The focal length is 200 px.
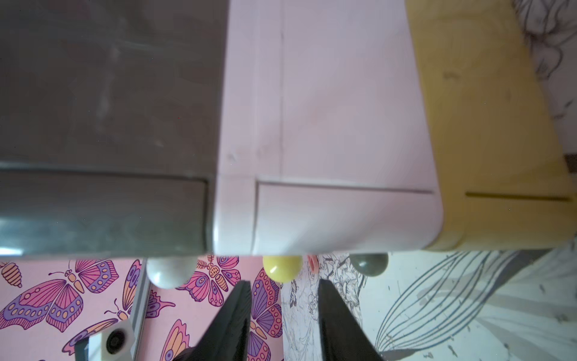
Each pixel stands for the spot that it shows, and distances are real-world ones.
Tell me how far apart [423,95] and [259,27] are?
0.07 metres

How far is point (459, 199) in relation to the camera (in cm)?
6.9

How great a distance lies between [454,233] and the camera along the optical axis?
0.230 feet

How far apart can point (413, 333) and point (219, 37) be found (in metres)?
0.22

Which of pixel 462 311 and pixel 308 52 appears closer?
pixel 308 52

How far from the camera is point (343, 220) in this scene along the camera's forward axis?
0.197ft

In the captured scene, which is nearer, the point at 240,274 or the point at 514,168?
the point at 514,168

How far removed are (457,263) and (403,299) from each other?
0.200ft

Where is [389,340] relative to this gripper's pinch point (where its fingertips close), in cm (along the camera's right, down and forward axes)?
(9.6, 8.9, 9.1)

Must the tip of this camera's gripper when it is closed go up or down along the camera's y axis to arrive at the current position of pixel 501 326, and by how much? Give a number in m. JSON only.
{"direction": "down", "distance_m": 0.025}

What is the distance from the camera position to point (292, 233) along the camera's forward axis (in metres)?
0.06

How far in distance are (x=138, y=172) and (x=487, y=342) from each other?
18.9 cm

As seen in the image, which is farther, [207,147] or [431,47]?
[431,47]

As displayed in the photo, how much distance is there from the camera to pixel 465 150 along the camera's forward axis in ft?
0.24

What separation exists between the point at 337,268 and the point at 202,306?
517 mm

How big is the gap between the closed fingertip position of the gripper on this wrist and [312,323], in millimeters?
329

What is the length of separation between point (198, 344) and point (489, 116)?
0.13 m

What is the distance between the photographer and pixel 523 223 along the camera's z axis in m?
0.07

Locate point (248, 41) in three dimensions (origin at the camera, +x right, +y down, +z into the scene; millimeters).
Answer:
(-12, -43, 69)

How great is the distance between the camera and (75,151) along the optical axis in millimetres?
52

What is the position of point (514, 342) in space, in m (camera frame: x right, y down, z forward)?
(0.119, 0.080, 0.105)

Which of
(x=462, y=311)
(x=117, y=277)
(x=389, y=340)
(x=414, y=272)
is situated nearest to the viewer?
(x=462, y=311)

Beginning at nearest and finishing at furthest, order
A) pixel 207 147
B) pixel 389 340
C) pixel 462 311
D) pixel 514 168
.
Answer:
pixel 207 147 < pixel 514 168 < pixel 462 311 < pixel 389 340

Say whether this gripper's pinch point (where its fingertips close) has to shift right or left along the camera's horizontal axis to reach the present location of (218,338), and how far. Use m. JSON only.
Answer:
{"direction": "left", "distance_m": 0.021}

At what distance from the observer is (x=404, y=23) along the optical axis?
8.3cm

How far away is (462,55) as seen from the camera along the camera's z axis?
8.5 cm

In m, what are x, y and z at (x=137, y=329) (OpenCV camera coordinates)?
(-0.392, 0.383, 0.543)
